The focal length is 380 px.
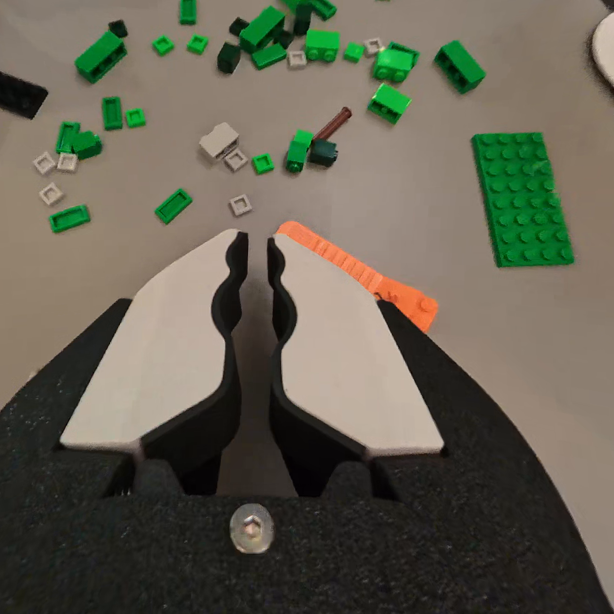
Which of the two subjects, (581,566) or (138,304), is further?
(138,304)

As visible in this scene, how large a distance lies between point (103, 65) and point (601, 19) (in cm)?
25.8

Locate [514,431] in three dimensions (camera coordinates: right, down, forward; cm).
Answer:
(3.5, 2.0, 7.4)

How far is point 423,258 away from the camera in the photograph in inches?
6.88

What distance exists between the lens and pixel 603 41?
0.200 meters

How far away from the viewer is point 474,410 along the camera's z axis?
0.251 ft

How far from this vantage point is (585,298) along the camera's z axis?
183 millimetres

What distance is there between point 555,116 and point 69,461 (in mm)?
240

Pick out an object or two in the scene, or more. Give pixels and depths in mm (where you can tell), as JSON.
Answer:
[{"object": "orange brick separator", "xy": [358, 268]}, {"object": "flat green plate", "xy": [522, 199], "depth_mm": 180}]

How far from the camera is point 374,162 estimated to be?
0.582 ft

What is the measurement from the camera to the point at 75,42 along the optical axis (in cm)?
16.2

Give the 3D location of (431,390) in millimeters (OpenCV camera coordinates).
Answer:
(23, 15, 79)

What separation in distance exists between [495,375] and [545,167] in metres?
0.097

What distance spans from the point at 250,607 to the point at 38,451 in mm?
40

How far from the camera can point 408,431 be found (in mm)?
71

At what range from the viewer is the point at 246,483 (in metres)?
0.152
